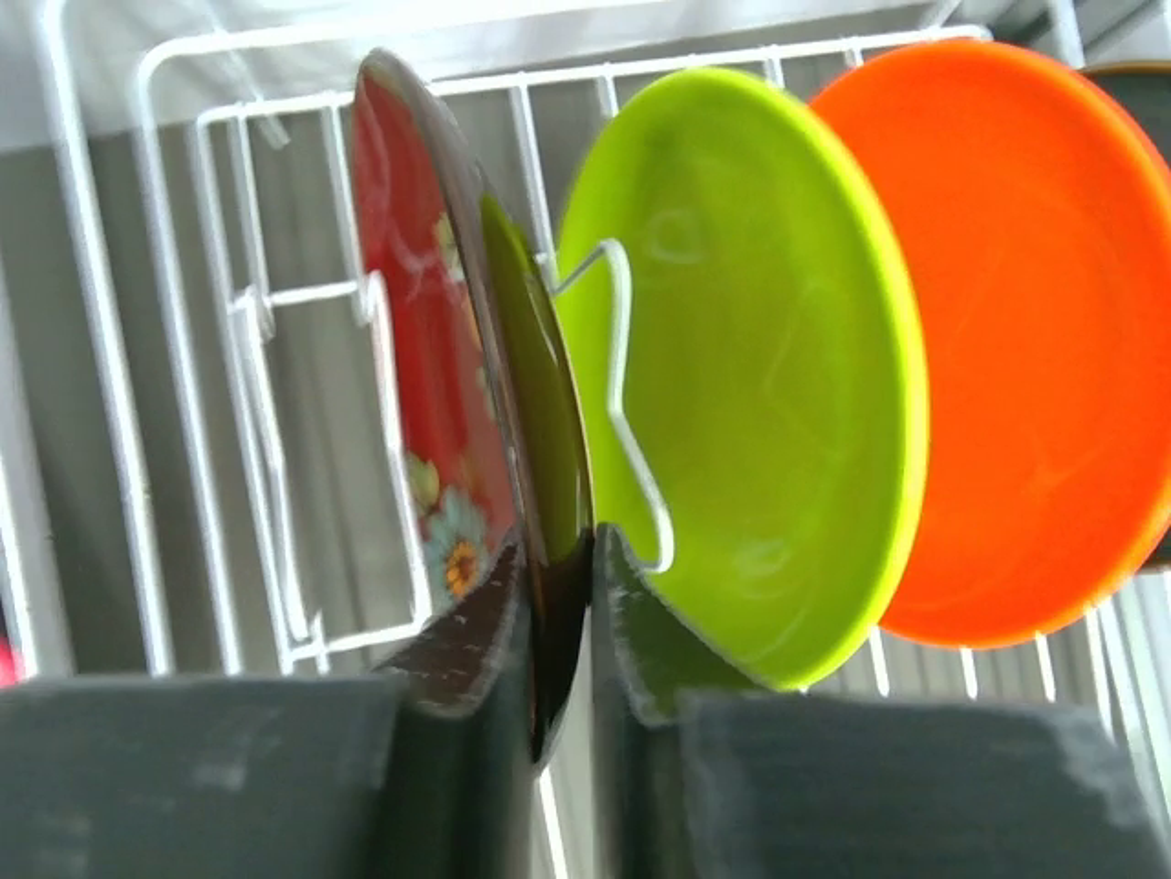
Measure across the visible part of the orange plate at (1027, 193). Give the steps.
Physical size ≈ 12.8 cm
Edges: (978, 43), (1057, 629)
Size in pixels = √((1057 - 978)² + (629 - 43)²) = 591 px
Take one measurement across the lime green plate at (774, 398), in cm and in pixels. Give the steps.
Physical size ≈ 13.2 cm
Edges: (676, 73), (846, 658)
Size in pixels = √((846 - 676)² + (658 - 73)²) = 609 px
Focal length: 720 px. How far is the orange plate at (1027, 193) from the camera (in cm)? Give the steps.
Distance from the camera = focal length · physical size / size in pixels = 720 · 12.8 / 591 = 15.6 cm
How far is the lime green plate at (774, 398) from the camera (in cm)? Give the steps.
Distance from the camera = focal length · physical size / size in pixels = 720 · 13.2 / 609 = 15.6 cm
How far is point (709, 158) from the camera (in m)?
0.166
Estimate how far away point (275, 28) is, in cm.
20.1
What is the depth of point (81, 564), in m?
0.227
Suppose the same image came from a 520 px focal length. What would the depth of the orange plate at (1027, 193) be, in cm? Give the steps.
Distance from the camera = focal length · physical size / size in pixels = 520 · 12.8 / 591 = 11.3 cm
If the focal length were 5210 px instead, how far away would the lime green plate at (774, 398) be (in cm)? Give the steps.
Distance from the camera = focal length · physical size / size in pixels = 5210 · 13.2 / 609 = 112.9 cm
